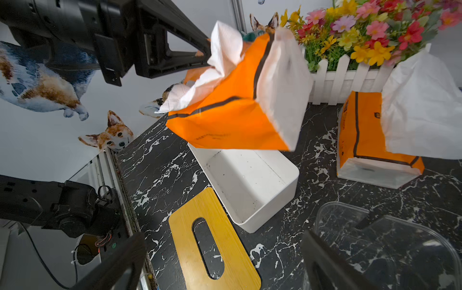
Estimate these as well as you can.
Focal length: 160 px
Compared with the jaws, the open white tissue box at column 270, row 208 is off to the right.
For the fingers to point right at the pack at column 233, row 120, the wrist-cam view says move up.
Looking down the gripper's axis, the fingertips are behind the open white tissue box at column 270, row 208 by 14 cm.
The gripper's remaining advance to be level with the pack at column 233, row 120 is 10 cm.
